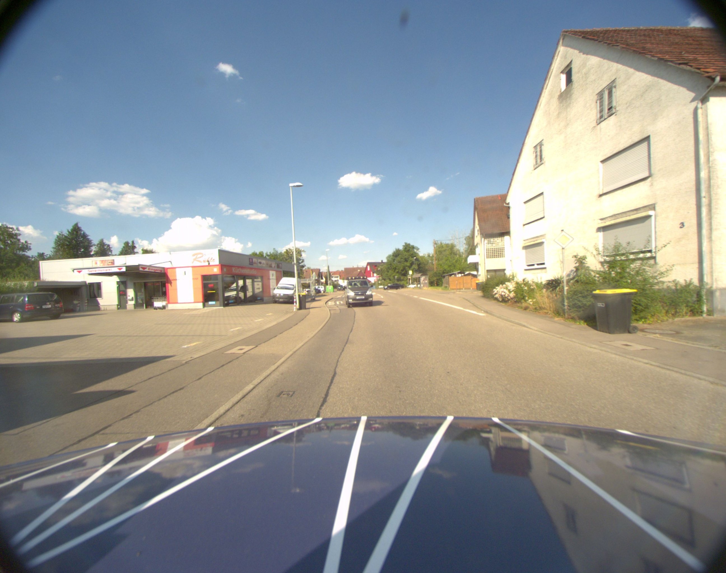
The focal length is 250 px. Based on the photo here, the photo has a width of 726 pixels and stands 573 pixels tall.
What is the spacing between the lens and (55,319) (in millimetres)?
15564

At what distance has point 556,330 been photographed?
26.1ft

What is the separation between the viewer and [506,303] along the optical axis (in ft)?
43.9

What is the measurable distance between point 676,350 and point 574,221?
8.46 metres

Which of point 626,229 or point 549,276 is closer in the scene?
point 626,229

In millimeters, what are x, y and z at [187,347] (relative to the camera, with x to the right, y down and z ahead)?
(-5084, 1683, 7329)

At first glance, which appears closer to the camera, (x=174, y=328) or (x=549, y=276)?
(x=174, y=328)

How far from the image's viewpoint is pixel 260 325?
11.1m

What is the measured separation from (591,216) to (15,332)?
25.8 m

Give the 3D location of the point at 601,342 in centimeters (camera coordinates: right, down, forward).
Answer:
(593, 133, 637)

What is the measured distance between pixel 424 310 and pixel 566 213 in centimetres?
847

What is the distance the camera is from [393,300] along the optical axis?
25.7 meters

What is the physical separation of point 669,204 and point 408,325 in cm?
923

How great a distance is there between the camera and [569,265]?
12.2m

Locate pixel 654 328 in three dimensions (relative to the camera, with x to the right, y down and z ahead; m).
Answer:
(8.07, 1.08, 7.07)

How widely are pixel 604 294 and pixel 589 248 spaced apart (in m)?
5.33

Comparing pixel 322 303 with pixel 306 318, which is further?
pixel 322 303

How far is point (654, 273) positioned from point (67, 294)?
38.0 metres

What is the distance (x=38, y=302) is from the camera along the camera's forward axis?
1516 centimetres

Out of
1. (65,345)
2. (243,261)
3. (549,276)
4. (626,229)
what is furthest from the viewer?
(243,261)

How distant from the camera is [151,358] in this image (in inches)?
250

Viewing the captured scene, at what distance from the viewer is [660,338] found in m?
6.40

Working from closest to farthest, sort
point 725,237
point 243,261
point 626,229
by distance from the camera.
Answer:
1. point 725,237
2. point 626,229
3. point 243,261
